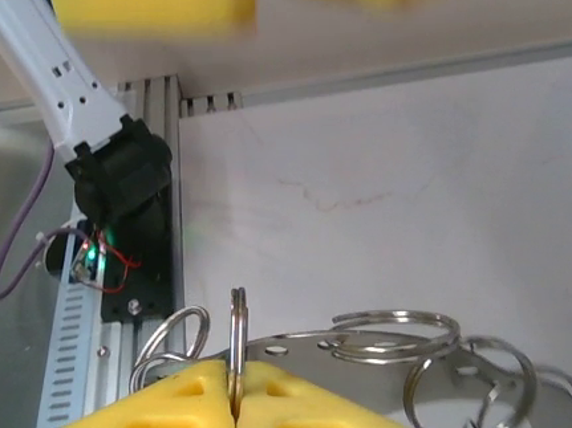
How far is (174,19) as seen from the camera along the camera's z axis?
0.062m

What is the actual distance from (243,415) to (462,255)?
0.481m

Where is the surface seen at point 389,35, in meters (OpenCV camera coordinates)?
(0.151, -0.264, 0.780)

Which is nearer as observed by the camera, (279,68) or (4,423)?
(4,423)

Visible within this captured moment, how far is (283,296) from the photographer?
49.8 centimetres

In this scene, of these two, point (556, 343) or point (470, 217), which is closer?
point (556, 343)

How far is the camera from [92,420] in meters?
0.069

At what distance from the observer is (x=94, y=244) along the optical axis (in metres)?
0.523

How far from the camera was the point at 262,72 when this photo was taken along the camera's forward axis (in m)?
0.788

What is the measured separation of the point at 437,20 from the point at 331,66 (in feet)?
0.537

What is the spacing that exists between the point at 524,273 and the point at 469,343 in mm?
98

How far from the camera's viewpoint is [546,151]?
0.610m

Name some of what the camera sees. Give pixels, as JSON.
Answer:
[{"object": "keyring", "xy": [366, 351]}]

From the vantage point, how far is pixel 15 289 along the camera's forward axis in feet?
1.687

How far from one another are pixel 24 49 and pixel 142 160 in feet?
0.421

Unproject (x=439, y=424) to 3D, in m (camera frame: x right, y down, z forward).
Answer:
(0.117, 0.161, 0.415)

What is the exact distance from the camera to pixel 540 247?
0.523 m
